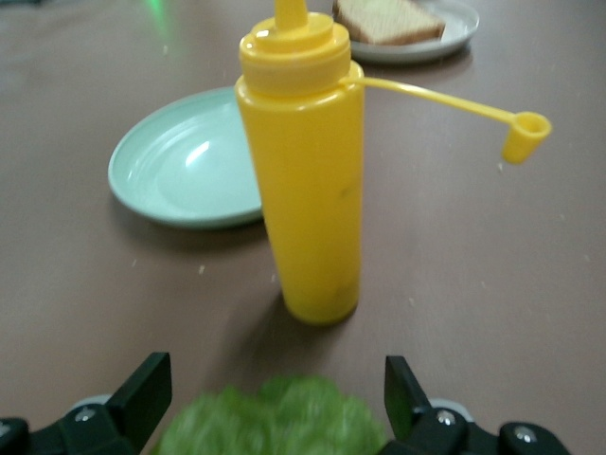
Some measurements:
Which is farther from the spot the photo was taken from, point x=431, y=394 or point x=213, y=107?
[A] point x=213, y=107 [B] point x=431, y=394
[A] point x=213, y=107
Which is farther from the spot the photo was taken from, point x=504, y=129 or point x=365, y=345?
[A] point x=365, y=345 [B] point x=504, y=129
[B] point x=504, y=129
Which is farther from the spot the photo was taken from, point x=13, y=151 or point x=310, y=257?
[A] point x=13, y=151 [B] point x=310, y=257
[A] point x=13, y=151
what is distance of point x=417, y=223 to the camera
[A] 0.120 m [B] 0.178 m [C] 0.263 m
[C] 0.263 m
